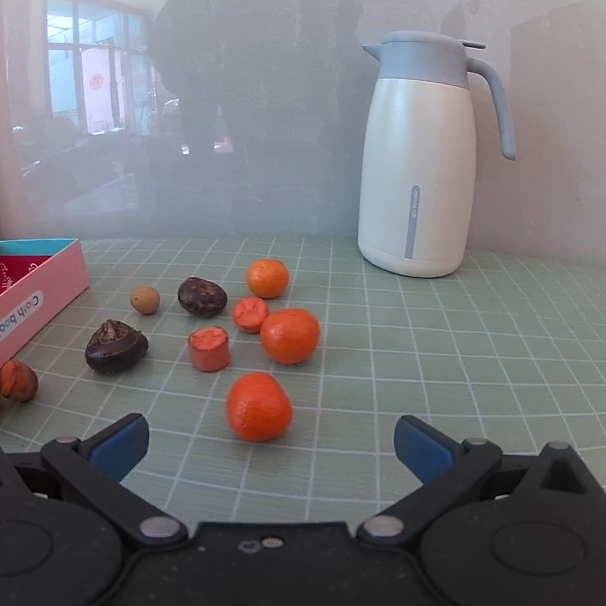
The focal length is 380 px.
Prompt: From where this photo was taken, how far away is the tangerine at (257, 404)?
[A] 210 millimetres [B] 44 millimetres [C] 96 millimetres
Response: A

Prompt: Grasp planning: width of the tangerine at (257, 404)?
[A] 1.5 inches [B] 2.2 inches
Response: A

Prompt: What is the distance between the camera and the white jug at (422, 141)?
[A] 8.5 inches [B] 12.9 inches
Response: B

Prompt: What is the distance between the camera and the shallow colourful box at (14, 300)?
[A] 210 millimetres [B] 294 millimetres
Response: B

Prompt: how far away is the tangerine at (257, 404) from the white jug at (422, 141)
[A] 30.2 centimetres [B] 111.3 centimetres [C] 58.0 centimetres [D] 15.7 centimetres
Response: A

